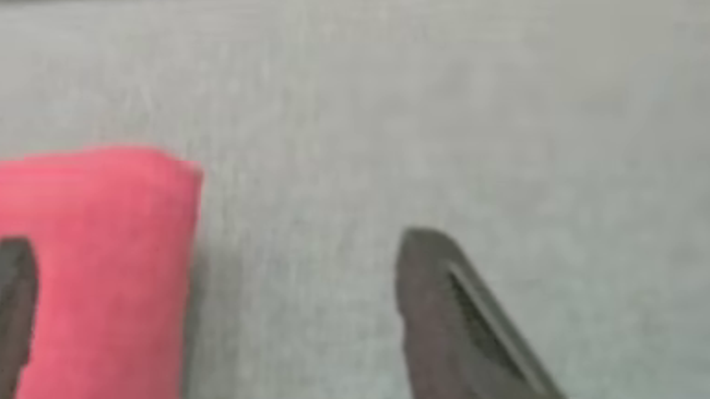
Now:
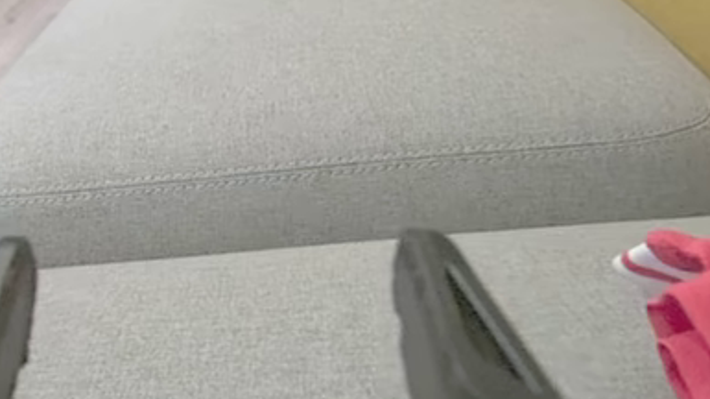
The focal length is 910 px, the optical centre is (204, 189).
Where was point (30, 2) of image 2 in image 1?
out of view
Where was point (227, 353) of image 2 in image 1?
[274, 131]
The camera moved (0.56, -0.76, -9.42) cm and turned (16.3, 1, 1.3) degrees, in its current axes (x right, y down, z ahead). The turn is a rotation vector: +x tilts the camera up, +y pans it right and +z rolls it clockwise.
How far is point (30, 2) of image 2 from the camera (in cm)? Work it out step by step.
In image 1: out of view, so can't triangulate
Estimated depth ≈ 252.4 cm
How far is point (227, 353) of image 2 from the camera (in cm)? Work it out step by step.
In image 1: (274, 131)
Lens distortion: small
Without the rotation = (274, 131) rotated by (-16.3, -1, -1.3) degrees = (261, 392)
Shift in y = 392 - 353 = 39 px
Pixels from centre = 392 - 189 = 203 px
Depth = (focal length * move down - pixels from centre * move ahead) / shift = (910 * (-0.76) - 203 * (-9.42)) / 39 = (-691.6 - (-1912.26)) / 39 = 1220.66 / 39 = 31.3 cm
